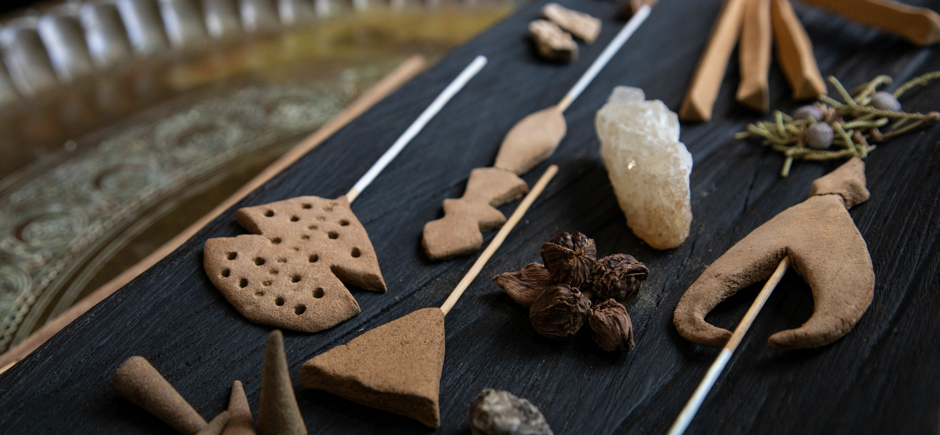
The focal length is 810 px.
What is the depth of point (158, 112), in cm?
39.9
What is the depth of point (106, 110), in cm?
39.8
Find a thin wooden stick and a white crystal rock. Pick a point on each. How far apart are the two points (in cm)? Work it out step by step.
Thin wooden stick: pixel (499, 238), depth ≈ 28.8 cm
White crystal rock: pixel (646, 165), depth ≈ 28.4 cm
Difference in the image plane ≈ 5.7 cm
Depth difference = 28.8 - 28.4 = 0.4 cm
Total distance = √(difference in the image plane² + depth difference²) = √(5.7² + 0.4²) = 5.7 cm
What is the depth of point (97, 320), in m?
0.255
